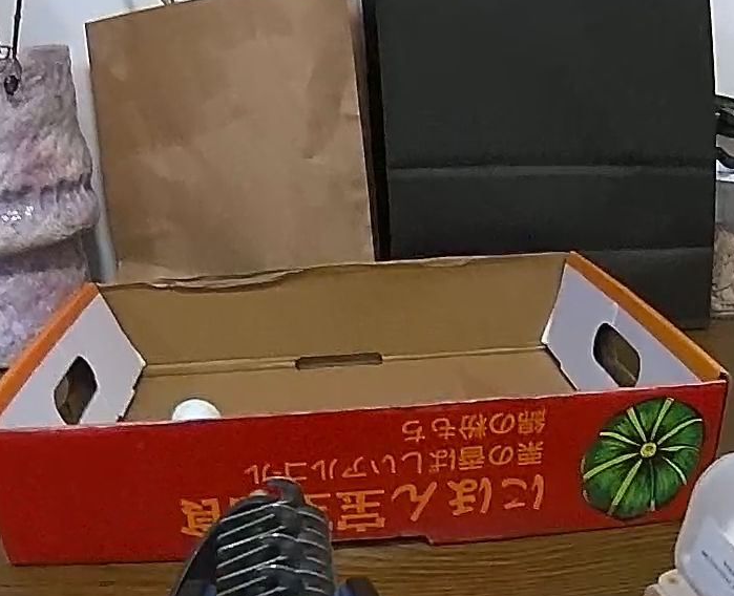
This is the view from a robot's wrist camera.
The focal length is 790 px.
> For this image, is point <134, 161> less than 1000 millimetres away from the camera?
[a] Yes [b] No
a
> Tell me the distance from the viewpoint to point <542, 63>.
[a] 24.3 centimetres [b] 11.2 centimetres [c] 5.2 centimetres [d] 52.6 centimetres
d
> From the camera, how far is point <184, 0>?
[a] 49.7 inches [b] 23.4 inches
b
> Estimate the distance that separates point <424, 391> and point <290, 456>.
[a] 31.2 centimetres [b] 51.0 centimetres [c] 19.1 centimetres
c
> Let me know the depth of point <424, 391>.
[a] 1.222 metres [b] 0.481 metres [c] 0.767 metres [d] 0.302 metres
b
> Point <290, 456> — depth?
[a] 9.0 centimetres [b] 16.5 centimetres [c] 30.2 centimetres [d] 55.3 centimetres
c
